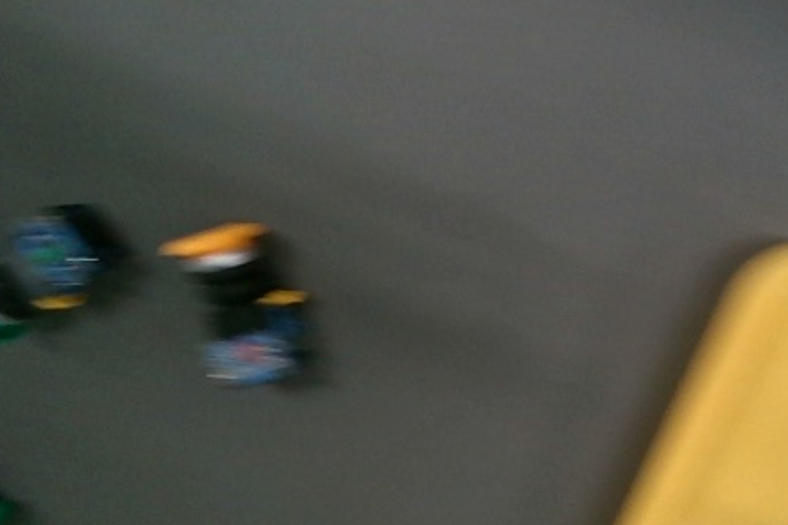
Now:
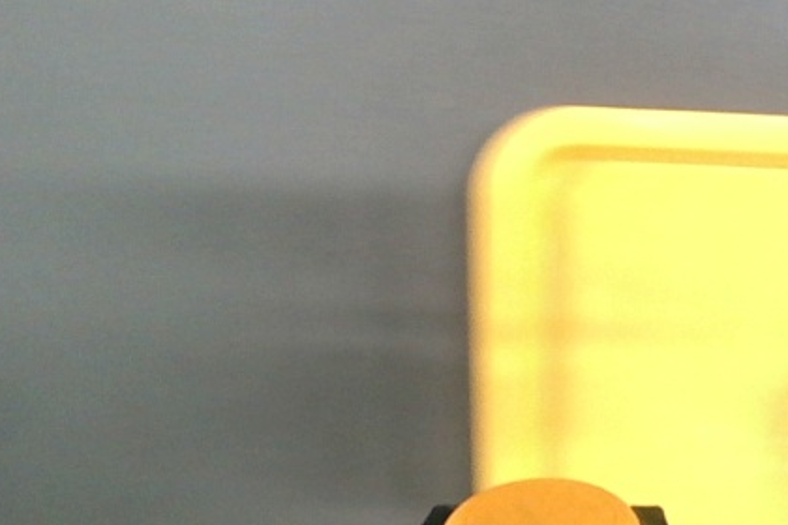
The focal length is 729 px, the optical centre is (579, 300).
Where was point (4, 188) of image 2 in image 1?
[313, 126]
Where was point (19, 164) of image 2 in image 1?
[337, 111]
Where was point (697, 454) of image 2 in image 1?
out of view
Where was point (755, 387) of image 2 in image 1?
out of view
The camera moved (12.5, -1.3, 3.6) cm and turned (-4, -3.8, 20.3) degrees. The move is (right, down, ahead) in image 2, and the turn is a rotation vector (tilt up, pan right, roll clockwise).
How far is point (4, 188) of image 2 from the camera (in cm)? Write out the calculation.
In image 1: (313, 126)
Lens distortion: small
With the camera's turn undone = (313, 126) rotated by (4, 3.8, -20.3) degrees = (310, 172)
Disparity in x = 310 − 4 = 306 px
Pixels from centre = 310 − 579 = -269 px
Depth = (focal length × move right − pixels from centre × move ahead) / disparity = (729 × 12.5 − (-269) × 3.6) / 306 = (9112.5 − (-968.4)) / 306 = 10080.9 / 306 = 32.9 cm
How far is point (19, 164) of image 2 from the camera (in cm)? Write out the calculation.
In image 1: (337, 111)
Lens distortion: small
With the camera's turn undone = (337, 111) rotated by (4, 3.8, -20.3) degrees = (327, 149)
Disparity in x = 327 − 19 = 308 px
Pixels from centre = 327 − 579 = -252 px
Depth = (focal length × move right − pixels from centre × move ahead) / disparity = (729 × 12.5 − (-252) × 3.6) / 308 = (9112.5 − (-907.2)) / 308 = 10019.7 / 308 = 32.5 cm
